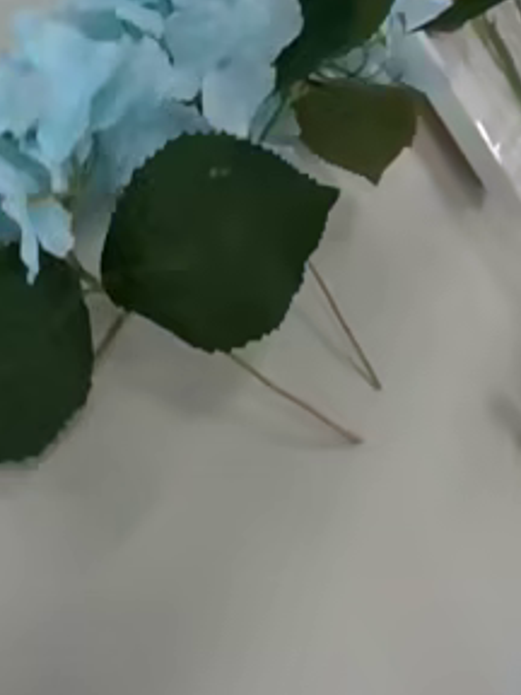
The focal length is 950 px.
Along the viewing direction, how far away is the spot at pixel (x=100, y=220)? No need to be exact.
39 cm.
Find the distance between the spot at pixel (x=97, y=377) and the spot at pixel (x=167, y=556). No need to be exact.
8 cm.
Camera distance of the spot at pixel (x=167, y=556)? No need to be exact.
43 cm.
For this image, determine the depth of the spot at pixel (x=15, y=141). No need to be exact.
35 cm.
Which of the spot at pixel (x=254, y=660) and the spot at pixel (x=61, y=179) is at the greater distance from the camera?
The spot at pixel (x=254, y=660).
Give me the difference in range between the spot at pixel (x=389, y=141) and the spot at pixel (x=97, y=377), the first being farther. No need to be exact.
13 cm.
